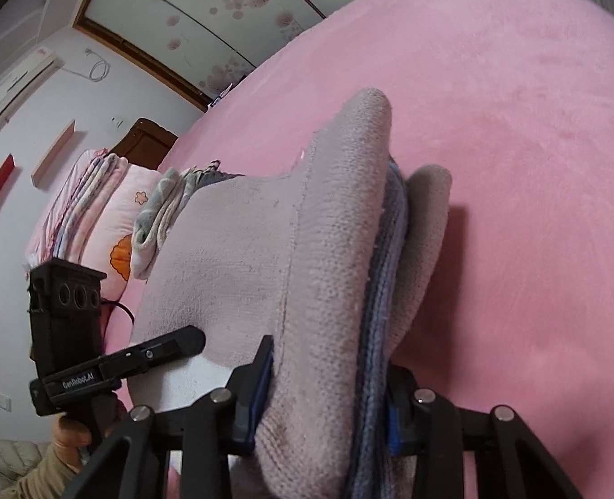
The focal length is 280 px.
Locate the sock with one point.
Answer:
(320, 274)

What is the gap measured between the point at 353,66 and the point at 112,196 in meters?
1.081

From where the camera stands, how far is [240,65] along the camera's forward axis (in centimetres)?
190.3

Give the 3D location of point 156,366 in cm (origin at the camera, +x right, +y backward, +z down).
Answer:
(-10.0, -14.9, 7.4)

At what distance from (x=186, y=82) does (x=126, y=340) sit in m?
2.423

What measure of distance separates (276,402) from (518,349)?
11.6 cm

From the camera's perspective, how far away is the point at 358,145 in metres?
0.102

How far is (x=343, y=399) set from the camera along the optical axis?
2.53 inches

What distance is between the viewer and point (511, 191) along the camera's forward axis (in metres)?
0.131

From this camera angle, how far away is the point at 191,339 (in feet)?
0.525

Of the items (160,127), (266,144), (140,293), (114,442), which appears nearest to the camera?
(114,442)

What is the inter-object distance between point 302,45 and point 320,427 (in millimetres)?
1138

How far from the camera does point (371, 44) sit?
39.1 centimetres

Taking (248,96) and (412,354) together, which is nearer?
(412,354)

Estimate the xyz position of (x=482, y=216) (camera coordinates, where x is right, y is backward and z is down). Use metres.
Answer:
(0.104, -0.141, -0.022)

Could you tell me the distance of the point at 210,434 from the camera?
58 millimetres

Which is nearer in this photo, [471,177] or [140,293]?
[471,177]

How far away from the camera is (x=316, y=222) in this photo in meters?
0.093
